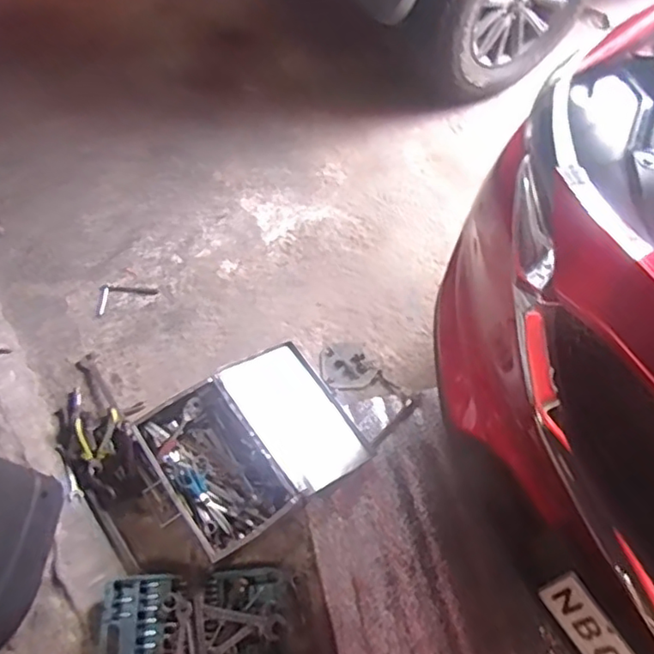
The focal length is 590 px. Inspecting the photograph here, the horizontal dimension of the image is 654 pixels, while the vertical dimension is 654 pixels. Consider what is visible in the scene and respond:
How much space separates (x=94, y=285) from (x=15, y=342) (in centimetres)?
26.8

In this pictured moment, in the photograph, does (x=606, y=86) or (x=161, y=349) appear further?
(x=161, y=349)

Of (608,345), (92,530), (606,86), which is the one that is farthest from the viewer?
(92,530)

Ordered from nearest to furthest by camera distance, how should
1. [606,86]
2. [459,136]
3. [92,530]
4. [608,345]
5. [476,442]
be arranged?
[608,345], [606,86], [92,530], [476,442], [459,136]

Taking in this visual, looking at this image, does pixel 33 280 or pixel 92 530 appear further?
pixel 33 280

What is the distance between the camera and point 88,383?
5.271 feet

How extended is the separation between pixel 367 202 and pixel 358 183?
0.09 metres

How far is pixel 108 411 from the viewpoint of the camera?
153.5 centimetres

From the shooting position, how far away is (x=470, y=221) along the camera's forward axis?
1.23 m

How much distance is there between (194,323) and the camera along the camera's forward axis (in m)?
1.71

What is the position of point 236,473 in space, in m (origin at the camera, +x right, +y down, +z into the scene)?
(-0.217, 0.350, 1.420)

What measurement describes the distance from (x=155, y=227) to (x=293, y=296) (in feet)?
1.66

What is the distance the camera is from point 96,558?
136.2cm

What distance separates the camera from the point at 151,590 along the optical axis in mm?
1298

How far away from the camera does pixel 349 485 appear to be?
58.61 inches

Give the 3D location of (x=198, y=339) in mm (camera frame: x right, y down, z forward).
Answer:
(-364, 35, 1682)

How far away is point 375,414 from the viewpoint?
1588mm

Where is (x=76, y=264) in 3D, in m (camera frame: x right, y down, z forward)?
(-0.763, -0.190, 1.809)

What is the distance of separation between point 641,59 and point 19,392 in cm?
156.3

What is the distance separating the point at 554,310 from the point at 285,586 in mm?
913

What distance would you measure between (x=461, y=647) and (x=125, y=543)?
0.81 metres

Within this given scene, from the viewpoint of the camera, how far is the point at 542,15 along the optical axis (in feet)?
7.10

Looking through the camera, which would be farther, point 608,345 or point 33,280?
point 33,280
